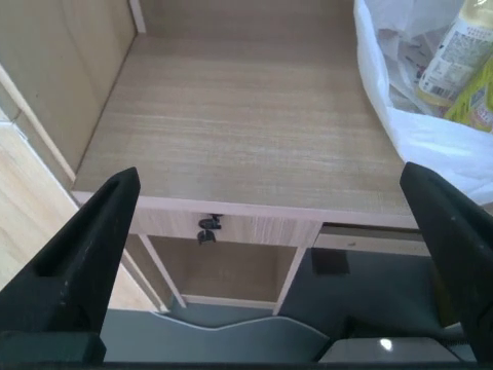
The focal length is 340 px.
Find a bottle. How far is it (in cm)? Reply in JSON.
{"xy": [487, 16], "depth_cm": 36.6}
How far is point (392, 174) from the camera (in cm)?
41.5
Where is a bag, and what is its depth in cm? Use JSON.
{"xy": [476, 158], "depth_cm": 35.8}
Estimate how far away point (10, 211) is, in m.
0.466
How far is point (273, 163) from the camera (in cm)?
42.1
